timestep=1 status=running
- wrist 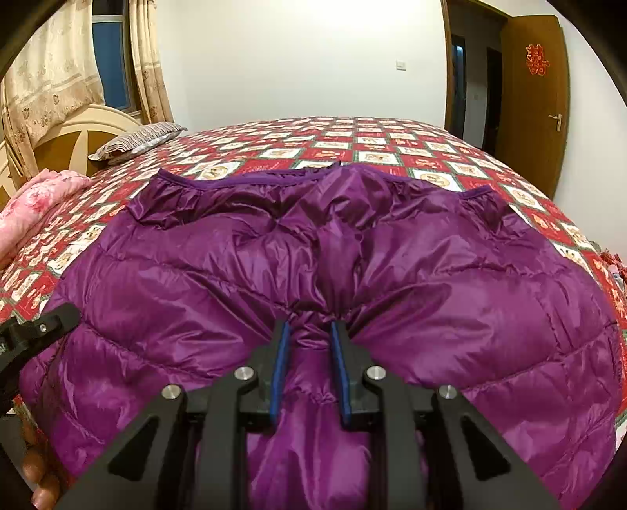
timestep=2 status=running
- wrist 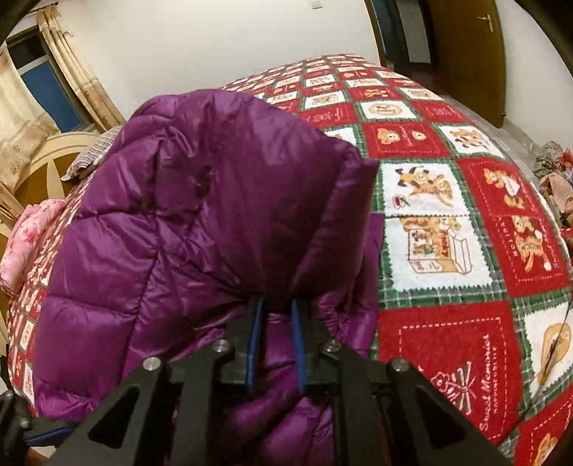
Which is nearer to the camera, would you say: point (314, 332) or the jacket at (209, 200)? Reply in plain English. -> Going with point (314, 332).
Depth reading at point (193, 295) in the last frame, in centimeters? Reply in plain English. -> The camera is 10.9cm from point (193, 295) in the last frame.
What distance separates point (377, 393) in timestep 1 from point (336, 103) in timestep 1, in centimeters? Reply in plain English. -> I get 219.5cm.
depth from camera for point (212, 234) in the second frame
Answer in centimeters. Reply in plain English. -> 11.4cm, roughly.
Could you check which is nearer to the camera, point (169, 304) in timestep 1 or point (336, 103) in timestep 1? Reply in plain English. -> Point (169, 304) in timestep 1 is the nearer one.
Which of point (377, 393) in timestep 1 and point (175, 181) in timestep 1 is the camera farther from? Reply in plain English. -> Point (175, 181) in timestep 1, I'd say.
